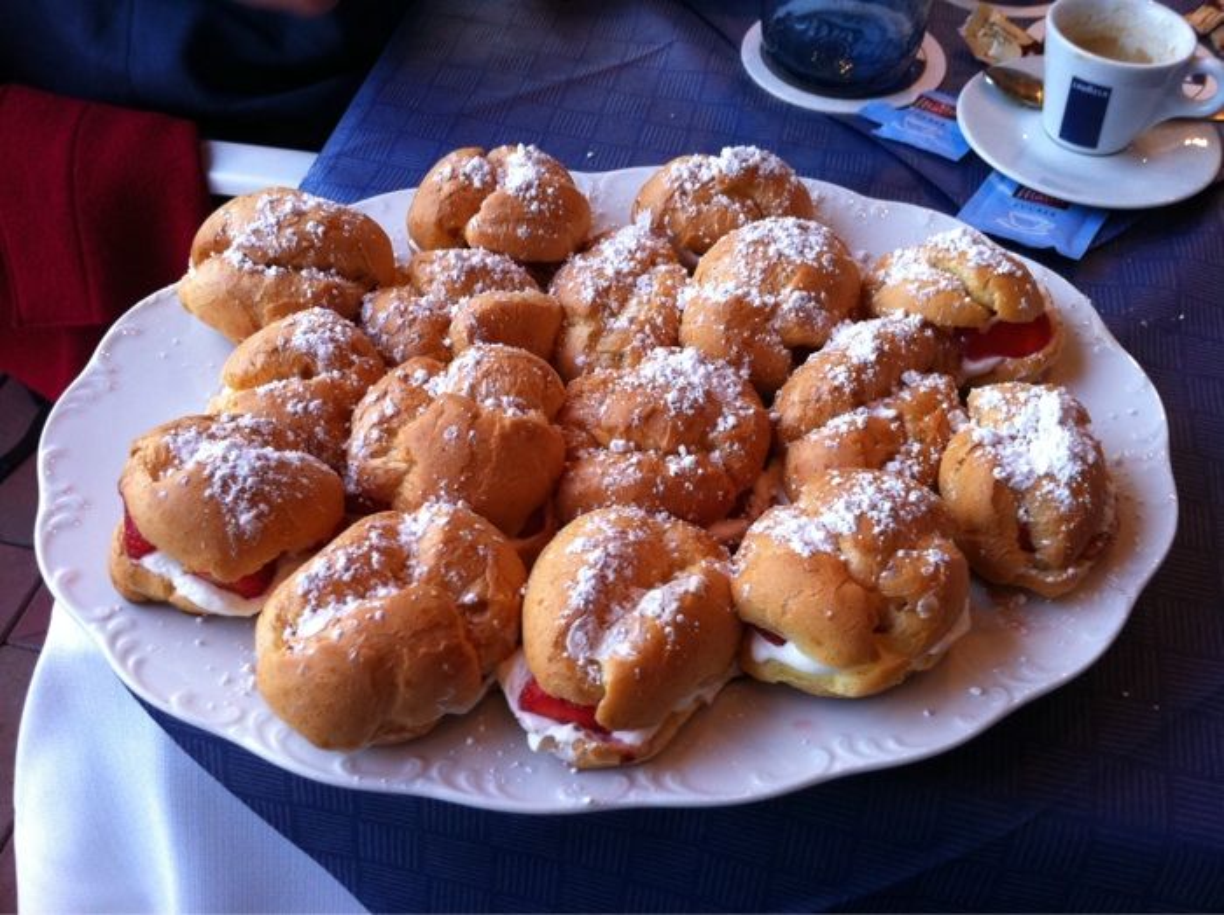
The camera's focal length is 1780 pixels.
Input: Can you estimate how wide the cream puff at pixel x=389, y=628 actually is? Reply in plain English.
Output: About 85 mm.
Input: What distance is the blue sugar packet at pixel x=1032, y=217 from the camera at? Reply in plain English.
Output: 770 mm.
Input: How much length does the cup saucer have? Reply in plain English.
Output: Around 114 mm long.
